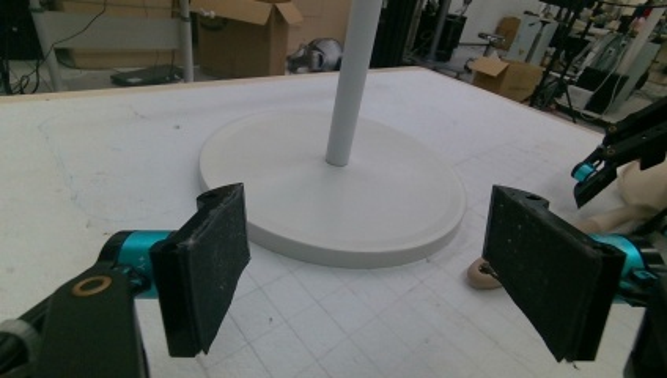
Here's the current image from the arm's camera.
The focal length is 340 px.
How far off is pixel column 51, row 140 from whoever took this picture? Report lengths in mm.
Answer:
250
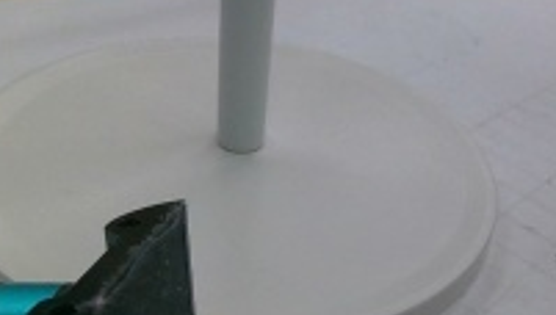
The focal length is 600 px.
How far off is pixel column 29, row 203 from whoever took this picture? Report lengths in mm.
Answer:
201
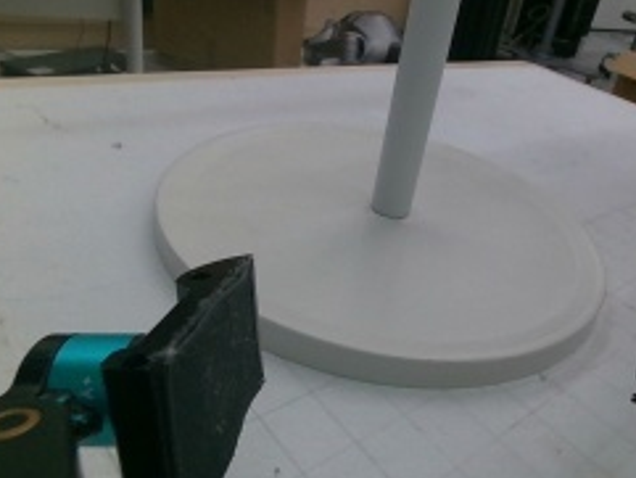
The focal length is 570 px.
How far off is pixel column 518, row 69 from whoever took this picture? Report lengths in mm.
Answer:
676
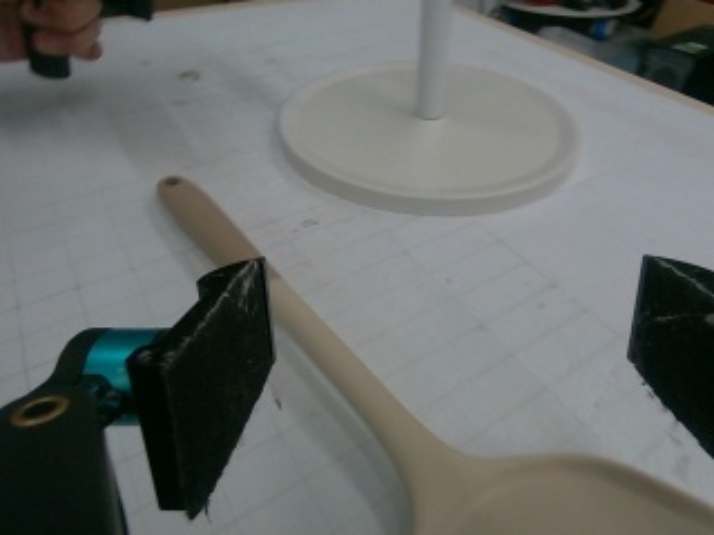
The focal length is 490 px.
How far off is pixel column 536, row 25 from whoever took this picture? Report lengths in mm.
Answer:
2563
